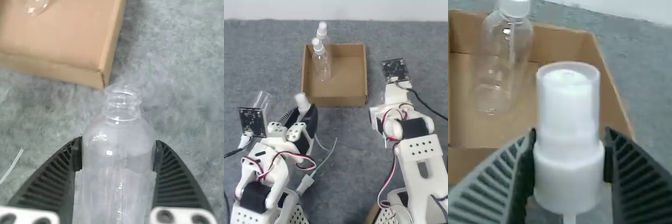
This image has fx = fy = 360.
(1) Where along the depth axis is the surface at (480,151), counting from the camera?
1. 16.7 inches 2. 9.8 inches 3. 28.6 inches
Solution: 2.
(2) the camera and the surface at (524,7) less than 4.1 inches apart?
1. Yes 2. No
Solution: 2.
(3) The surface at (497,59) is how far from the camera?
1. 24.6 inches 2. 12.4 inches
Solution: 2.
